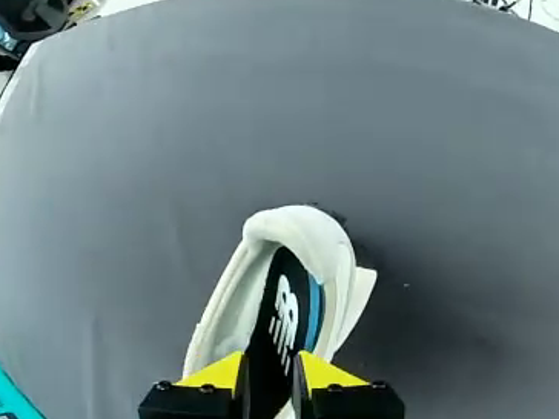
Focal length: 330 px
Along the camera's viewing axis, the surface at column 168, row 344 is 26.9 cm out.
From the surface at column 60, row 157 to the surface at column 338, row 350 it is 43.7 cm.
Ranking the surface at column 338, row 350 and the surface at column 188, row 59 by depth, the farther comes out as the surface at column 188, row 59.
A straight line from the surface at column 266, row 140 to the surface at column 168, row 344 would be 21.2 cm long.
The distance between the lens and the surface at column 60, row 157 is 38.8 cm.
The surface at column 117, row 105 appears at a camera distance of 37.9 cm.
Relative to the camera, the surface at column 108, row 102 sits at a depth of 38.8 cm.
